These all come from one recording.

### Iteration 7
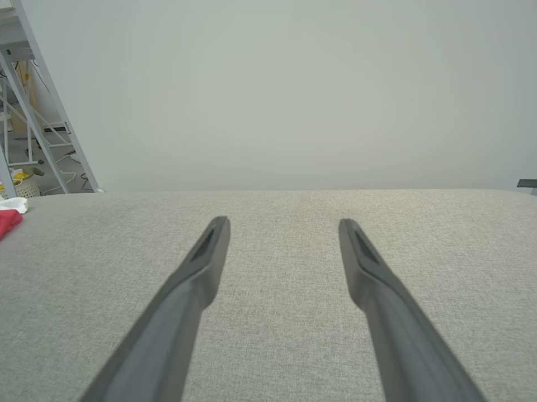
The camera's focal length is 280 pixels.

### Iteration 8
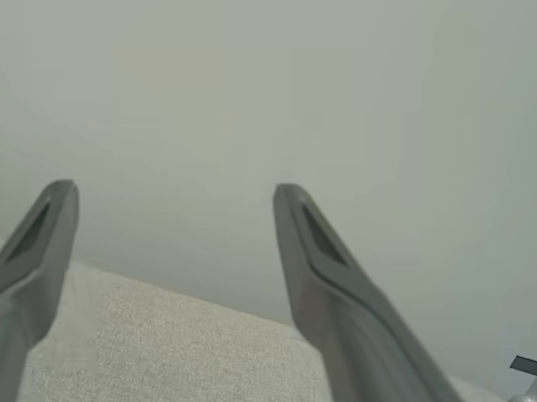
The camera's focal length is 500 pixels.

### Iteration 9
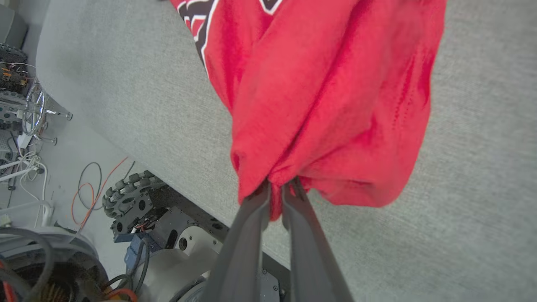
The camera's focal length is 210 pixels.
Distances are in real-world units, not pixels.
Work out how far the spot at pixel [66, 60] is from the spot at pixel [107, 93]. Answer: 0.151 metres
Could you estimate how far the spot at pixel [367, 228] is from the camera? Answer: 0.122 metres
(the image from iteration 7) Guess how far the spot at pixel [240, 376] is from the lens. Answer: 0.208 metres
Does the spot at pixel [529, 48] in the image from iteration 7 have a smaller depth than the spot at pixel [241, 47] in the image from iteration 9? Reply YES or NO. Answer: NO
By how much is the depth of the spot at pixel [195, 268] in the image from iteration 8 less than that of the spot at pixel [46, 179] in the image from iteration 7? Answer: 1.027 metres
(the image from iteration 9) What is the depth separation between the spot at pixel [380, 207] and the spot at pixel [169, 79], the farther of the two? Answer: 0.076 metres
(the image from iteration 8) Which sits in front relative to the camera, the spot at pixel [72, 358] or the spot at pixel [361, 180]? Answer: the spot at pixel [72, 358]
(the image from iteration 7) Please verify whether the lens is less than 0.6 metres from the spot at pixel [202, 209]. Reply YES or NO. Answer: YES
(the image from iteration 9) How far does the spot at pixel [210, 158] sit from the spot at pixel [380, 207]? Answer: 0.131 metres
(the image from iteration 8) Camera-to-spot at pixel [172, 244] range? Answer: 0.644 metres
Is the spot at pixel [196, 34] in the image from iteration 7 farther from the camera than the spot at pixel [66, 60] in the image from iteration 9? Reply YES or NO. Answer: YES
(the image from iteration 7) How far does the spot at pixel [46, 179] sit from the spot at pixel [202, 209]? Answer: 1.786 metres
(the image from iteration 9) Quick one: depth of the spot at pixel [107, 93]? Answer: 0.252 metres
